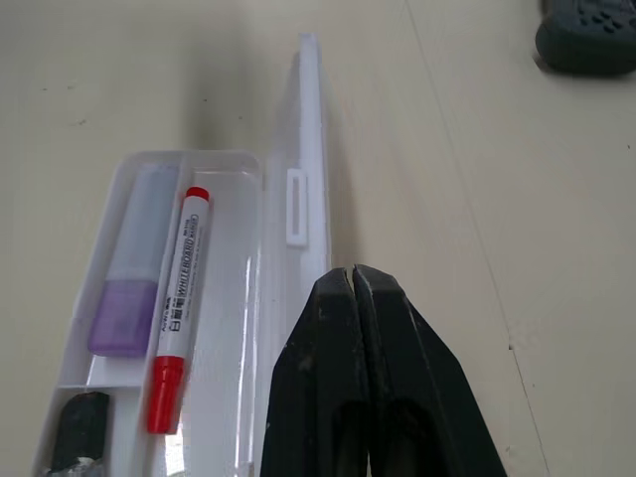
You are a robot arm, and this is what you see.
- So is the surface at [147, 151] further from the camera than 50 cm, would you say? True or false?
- False
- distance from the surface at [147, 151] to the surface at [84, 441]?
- Approx. 16.8 cm
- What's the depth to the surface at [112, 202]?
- Approx. 23.0 cm
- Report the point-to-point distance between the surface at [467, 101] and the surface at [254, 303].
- Approx. 21.8 cm
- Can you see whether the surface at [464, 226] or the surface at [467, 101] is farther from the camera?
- The surface at [467, 101]
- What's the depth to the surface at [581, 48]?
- Approx. 28.4 cm
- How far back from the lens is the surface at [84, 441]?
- Approx. 16.0 cm
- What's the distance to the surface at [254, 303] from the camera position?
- Approx. 20.1 cm
